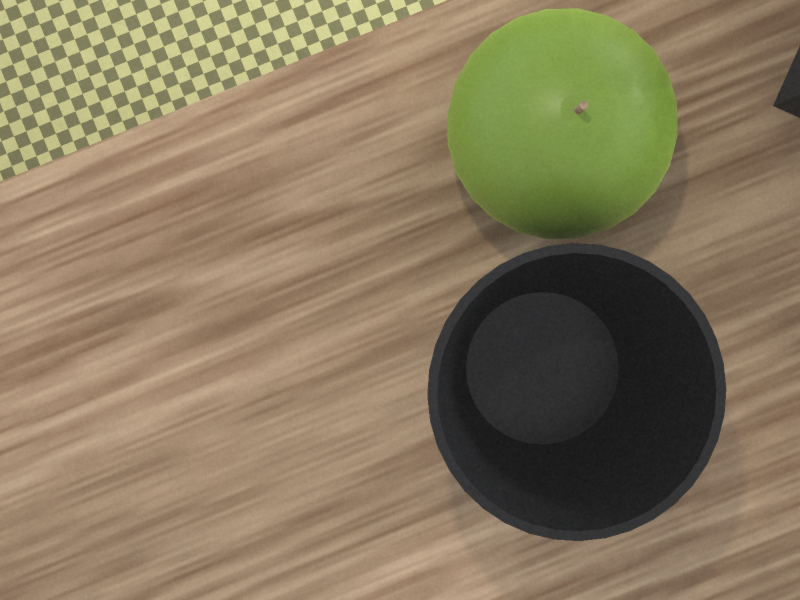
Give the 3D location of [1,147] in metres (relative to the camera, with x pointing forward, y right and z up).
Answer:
(1.064, -0.395, 0.151)

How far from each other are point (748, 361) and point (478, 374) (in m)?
0.102

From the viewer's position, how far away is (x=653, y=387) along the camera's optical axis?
1.202 ft

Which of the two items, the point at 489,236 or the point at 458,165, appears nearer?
the point at 458,165

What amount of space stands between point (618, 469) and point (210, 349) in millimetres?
155

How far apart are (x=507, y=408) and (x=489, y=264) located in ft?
0.177

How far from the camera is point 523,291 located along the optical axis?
1.272ft

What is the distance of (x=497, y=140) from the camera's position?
1.104 ft

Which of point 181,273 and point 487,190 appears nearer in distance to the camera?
point 487,190

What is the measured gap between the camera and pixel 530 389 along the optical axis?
39.9 cm

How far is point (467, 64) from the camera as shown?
0.356 metres

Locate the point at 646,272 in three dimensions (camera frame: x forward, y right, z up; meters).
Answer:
(0.321, 0.074, 0.008)

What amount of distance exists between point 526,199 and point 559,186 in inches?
0.47

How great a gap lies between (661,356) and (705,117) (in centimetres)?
10.0

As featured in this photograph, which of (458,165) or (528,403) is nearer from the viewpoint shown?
(458,165)

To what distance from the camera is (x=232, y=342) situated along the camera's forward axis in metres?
0.402

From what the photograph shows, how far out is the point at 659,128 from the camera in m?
0.338

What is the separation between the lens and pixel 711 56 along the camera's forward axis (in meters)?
0.399

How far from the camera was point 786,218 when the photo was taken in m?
0.401

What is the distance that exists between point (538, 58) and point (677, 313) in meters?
0.090

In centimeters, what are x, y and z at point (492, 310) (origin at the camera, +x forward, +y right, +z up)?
(39.7, 3.4, -0.4)
